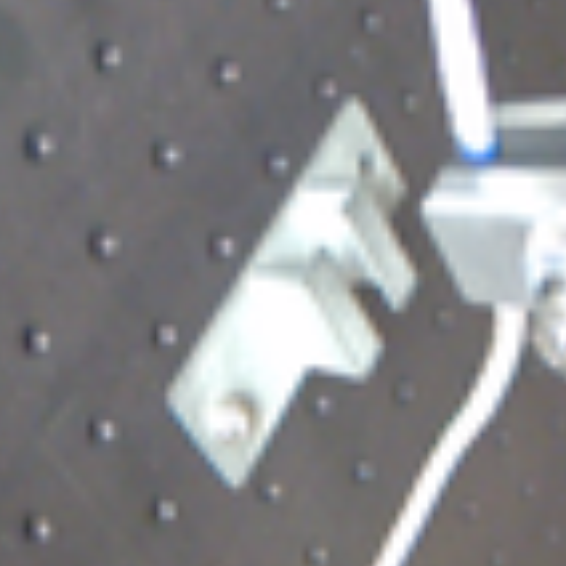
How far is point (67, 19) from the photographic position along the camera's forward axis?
0.20 meters

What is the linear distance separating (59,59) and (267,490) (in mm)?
111

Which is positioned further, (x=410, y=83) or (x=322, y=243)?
(x=410, y=83)

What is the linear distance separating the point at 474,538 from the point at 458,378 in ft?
0.16

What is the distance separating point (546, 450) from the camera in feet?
1.07

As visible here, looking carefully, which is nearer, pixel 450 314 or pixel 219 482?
pixel 219 482

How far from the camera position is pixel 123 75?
0.690ft

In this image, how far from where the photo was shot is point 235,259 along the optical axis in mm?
234

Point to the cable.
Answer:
[450, 67]

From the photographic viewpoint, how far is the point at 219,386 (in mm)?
231

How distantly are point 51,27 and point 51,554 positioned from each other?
0.10 m

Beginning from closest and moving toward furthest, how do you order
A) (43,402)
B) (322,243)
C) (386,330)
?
(43,402), (322,243), (386,330)

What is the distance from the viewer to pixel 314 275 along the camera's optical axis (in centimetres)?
21.7

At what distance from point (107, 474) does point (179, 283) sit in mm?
43

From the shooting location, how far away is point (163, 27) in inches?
8.53

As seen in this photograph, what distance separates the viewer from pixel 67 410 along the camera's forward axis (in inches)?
8.11

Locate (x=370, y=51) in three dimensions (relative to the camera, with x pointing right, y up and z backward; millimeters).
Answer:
(28, 55, -261)

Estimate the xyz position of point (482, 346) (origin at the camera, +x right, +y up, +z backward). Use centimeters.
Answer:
(7.2, -1.8, -29.9)
